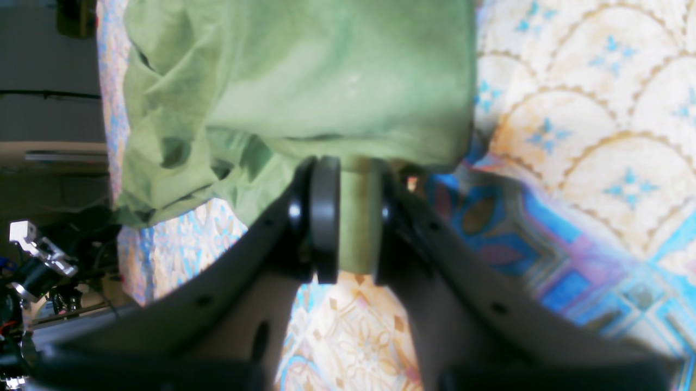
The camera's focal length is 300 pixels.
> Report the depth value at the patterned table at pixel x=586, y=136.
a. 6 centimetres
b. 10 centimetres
b
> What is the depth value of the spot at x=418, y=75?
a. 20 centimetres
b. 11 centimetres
b
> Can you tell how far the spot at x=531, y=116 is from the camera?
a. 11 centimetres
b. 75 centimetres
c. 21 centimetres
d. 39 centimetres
a
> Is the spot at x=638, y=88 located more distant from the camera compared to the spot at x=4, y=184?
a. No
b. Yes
a
